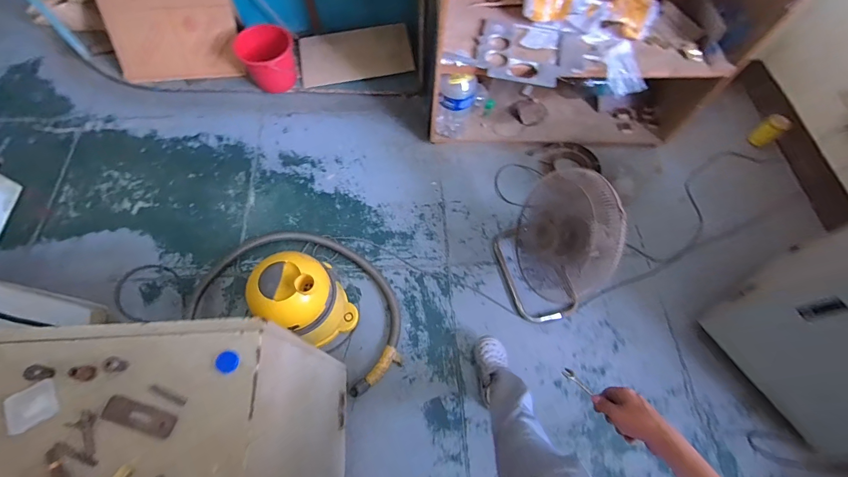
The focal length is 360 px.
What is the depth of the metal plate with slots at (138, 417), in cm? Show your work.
Edges: (106, 404), (173, 427)
Physical size: about 9.8 cm
Size in pixels = sqrt((173 - 106)^2 + (427 - 404)^2) = 71 px
Depth = focal length * physical size / size in pixels = 360 * 9.8 / 71 = 49.7 cm
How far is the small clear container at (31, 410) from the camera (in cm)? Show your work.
Edges: (5, 420), (56, 395)
Physical size: about 7.8 cm
Size in pixels = sqrt((56 - 5)^2 + (420 - 395)^2) = 57 px
Depth = focal length * physical size / size in pixels = 360 * 7.8 / 57 = 49.3 cm
